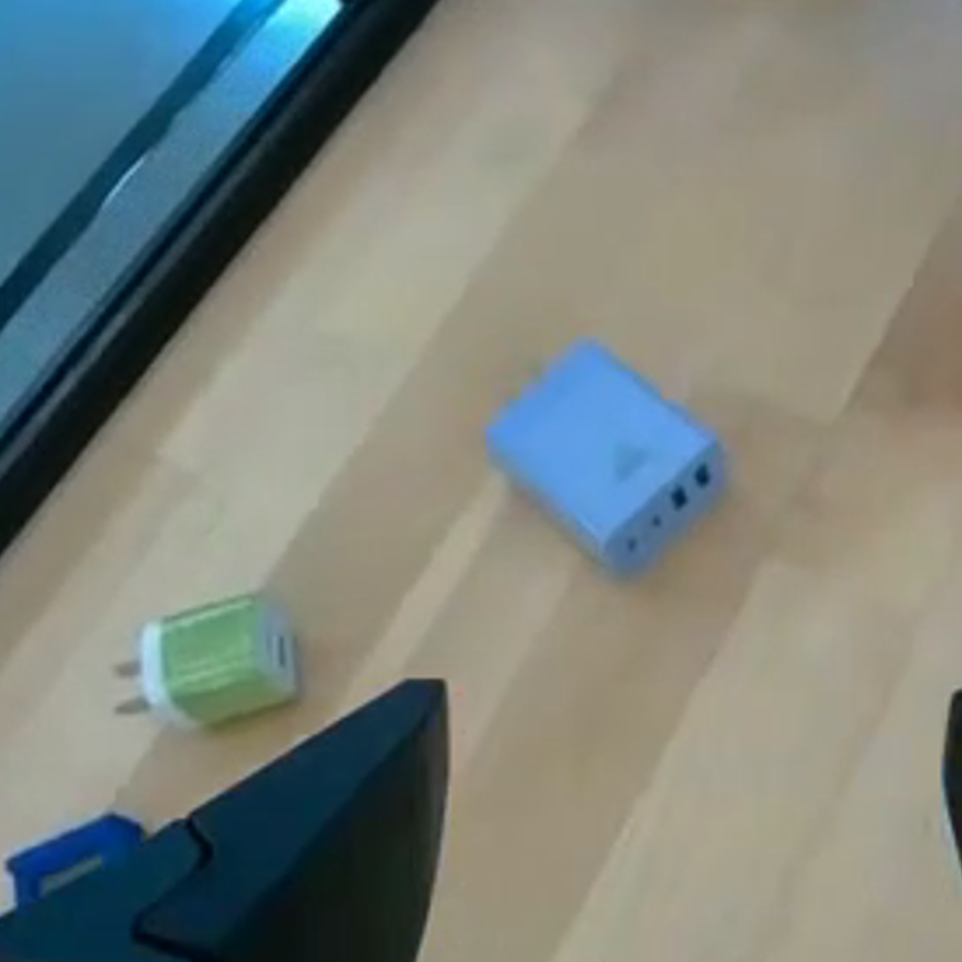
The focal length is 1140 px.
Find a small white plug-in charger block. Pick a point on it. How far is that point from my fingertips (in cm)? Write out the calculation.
Where the fingertips would meet: at (692, 734), depth ≈ 11.0 cm
Small white plug-in charger block: at (596, 442), depth ≈ 32.2 cm
Forward = object depth - fingertip depth = 32.2 - 11.0 = 21.2 cm
Right of the fingertips ≈ -0.8 cm
Down from the fingertips ≈ -4.5 cm
Total distance = √(forward² + right² + down²) = √(21.2² + (-0.8)² + (-4.5)²) = 21.7 cm
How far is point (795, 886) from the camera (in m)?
0.279
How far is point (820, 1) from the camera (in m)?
0.426
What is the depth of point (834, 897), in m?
0.276
